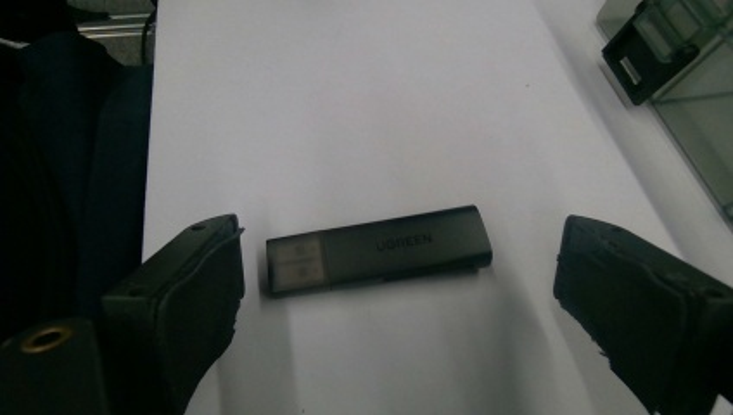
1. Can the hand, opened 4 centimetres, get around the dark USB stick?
Yes.
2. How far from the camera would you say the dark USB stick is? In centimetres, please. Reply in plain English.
The z-distance from the camera to the dark USB stick is 10.4 centimetres.
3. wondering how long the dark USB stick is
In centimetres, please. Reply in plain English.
Measured along its longest side, the dark USB stick is about 6.2 centimetres.
